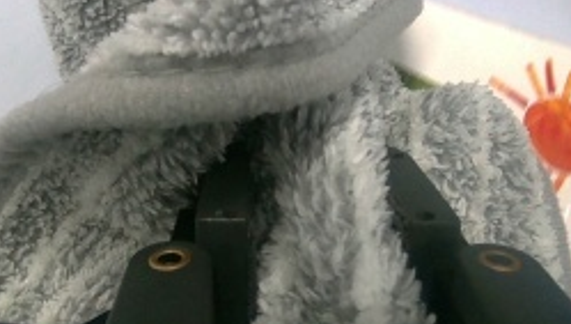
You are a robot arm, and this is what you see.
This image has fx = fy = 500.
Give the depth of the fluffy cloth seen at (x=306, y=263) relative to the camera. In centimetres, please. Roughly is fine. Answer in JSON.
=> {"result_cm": 8}
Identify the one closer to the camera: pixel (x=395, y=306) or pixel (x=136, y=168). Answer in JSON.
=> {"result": "pixel (x=395, y=306)"}
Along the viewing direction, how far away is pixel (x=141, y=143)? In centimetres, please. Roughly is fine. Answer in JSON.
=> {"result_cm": 9}
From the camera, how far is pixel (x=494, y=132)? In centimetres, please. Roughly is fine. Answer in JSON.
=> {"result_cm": 12}
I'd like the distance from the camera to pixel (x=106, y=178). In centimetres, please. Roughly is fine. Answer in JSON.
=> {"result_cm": 10}
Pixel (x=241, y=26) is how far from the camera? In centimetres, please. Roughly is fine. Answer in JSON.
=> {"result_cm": 8}
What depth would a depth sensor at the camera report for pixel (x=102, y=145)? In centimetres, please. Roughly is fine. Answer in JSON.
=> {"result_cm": 9}
